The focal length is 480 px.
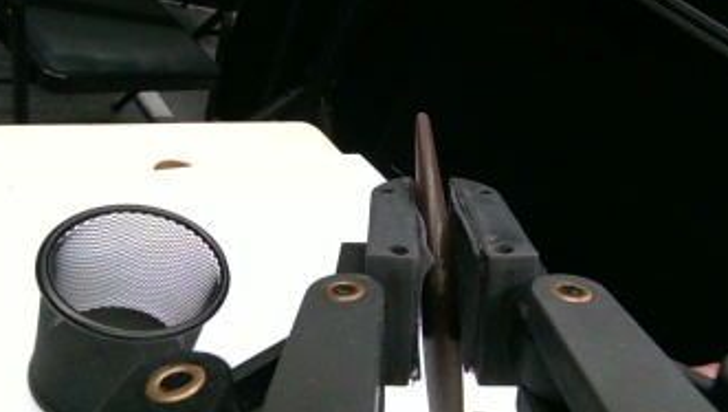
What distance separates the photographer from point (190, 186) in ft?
1.52

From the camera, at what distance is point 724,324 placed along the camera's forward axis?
978mm

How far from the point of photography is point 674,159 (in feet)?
3.26

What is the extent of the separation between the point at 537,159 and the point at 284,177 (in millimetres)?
841

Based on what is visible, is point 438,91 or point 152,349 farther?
point 438,91

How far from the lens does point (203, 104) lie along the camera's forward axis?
5.642 ft

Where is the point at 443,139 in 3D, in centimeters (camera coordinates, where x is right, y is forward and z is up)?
(22.7, 135.4, 18.7)

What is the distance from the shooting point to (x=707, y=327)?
1.00 meters

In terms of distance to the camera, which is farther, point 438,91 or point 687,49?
point 438,91

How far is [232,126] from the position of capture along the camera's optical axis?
61.0 centimetres

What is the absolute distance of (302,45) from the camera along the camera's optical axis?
4.824 ft

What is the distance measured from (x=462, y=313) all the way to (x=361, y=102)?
145.7cm

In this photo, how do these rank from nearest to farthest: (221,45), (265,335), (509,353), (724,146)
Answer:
1. (509,353)
2. (265,335)
3. (724,146)
4. (221,45)

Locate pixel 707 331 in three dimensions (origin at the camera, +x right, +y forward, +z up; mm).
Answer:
(772, 1003, -282)

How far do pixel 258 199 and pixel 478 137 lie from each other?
2.995 feet

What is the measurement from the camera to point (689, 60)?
0.94 m

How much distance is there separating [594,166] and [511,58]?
1.118ft

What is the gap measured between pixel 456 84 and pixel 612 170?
18.36 inches

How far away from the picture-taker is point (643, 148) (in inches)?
40.50

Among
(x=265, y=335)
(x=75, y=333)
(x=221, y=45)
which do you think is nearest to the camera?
(x=75, y=333)

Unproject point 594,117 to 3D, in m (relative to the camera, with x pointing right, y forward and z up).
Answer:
(0.542, 1.086, 0.207)

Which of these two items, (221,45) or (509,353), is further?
(221,45)

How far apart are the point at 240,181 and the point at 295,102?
1068mm
